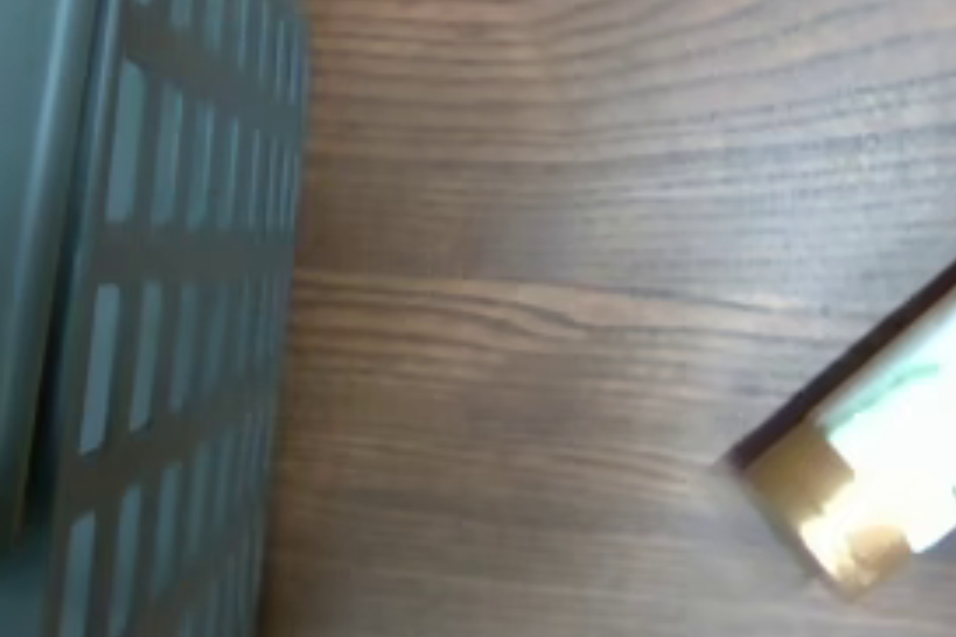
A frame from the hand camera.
A gripper closing on the gold cap needs an opening of about 24 millimetres.
The depth at the gold cap is 317 millimetres.
